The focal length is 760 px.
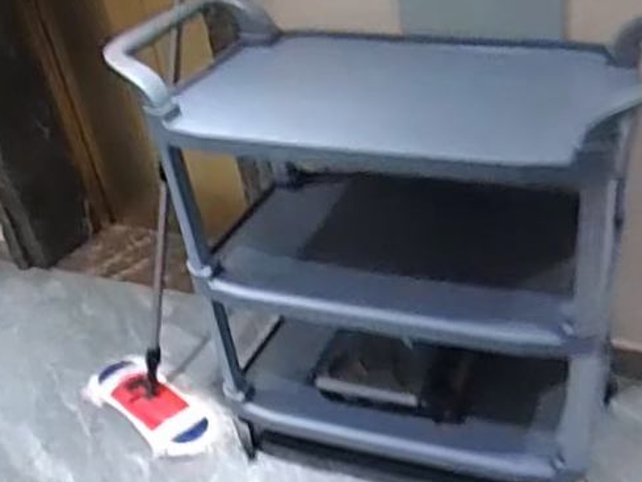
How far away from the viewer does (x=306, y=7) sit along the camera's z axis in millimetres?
1807

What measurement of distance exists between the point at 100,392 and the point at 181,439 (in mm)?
334

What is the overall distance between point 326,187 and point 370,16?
44.4 cm

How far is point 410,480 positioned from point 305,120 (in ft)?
2.81

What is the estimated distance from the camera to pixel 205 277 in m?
1.62

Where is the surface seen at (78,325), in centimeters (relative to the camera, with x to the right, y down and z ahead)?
(-75.8, 26.8, 250.4)

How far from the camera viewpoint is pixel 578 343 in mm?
1340

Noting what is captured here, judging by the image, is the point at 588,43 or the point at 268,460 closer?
the point at 588,43

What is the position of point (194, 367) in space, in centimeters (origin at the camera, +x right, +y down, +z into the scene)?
(-35.2, 35.9, 220.3)

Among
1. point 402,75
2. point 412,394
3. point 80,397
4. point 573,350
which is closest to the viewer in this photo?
point 573,350

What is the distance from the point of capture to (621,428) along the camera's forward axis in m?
1.80

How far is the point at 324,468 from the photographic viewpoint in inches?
72.00

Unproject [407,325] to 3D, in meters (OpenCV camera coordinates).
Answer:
(0.178, 0.172, 1.537)

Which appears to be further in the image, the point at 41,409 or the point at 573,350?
the point at 41,409

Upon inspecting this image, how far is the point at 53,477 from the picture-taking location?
1961 millimetres

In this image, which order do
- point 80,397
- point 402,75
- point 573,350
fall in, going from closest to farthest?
point 573,350, point 402,75, point 80,397

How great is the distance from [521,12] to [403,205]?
47.3 cm

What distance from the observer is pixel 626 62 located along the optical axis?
4.683 ft

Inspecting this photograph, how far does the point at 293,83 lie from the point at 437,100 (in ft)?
0.99

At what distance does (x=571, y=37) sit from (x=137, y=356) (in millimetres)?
1509

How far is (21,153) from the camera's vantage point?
8.963 ft

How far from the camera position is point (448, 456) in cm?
171.1

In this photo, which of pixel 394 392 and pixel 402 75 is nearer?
pixel 402 75
